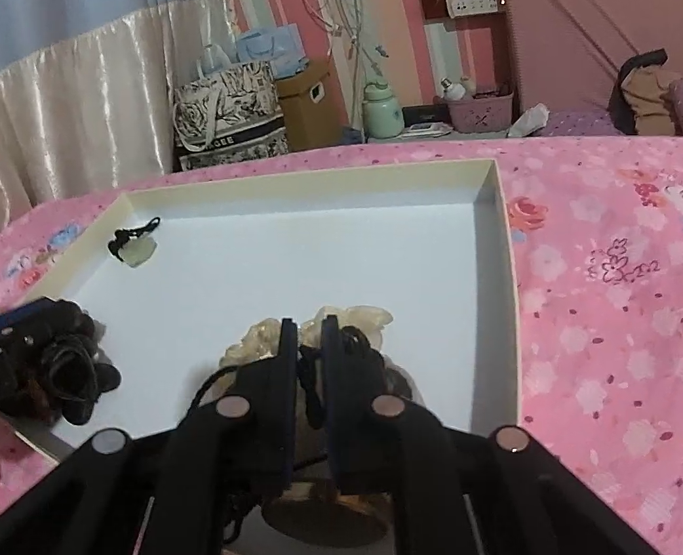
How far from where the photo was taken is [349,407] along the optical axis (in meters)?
0.083

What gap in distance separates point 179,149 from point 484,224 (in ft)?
2.418

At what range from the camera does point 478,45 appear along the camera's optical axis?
0.938 metres

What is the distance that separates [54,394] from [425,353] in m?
0.194

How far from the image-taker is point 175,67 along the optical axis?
0.741 m

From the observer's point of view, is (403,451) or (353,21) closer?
(403,451)

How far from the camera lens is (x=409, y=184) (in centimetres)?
26.2

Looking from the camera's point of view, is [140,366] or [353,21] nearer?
[140,366]

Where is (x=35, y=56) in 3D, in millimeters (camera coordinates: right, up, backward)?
(-483, 336, -431)

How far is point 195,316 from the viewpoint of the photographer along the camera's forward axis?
0.239 meters

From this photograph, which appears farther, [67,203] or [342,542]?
[67,203]

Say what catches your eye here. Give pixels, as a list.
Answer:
- cream bead bracelet (356,317)
- pink floral bedspread (664,317)

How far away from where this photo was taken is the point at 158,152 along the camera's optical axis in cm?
69.2

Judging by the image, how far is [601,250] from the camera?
197 mm

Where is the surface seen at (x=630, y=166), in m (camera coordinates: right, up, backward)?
(0.216, 0.071, -0.235)

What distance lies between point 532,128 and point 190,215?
85.1 cm

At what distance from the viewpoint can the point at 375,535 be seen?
112mm

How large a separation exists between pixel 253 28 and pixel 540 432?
4.013ft
